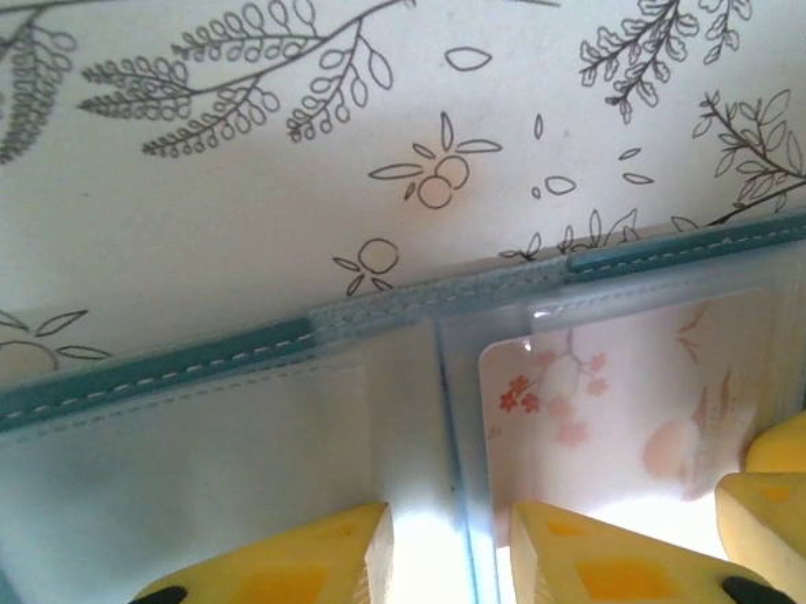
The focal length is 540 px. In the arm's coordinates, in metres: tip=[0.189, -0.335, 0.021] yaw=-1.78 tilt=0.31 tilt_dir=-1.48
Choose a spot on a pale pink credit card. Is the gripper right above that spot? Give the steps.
Pale pink credit card: at (631, 397)
Going straight down, the gripper lands at: (451, 519)
Gap right in the image ≈ 0.033 m
Gap up in the image ≈ 0.019 m
Image right, in the arm's axes = (cos(yaw), sin(yaw)) = (cos(-1.78), sin(-1.78)) = (-0.208, -0.978)
Image up, in the arm's axes = (-sin(yaw), cos(yaw)) = (0.978, -0.208)
Move = gap right * image right + gap up * image up = 0.033 * (-0.208, -0.978) + 0.019 * (0.978, -0.208) = (0.012, -0.036) m
Target = tip + move = (0.189, -0.335) + (0.012, -0.036) = (0.201, -0.371) m
Length of the move = sqrt(0.012^2 + (-0.036)^2) = 0.038 m
Lined up (within 0.02 m)? 0.038 >= 0.02, so no
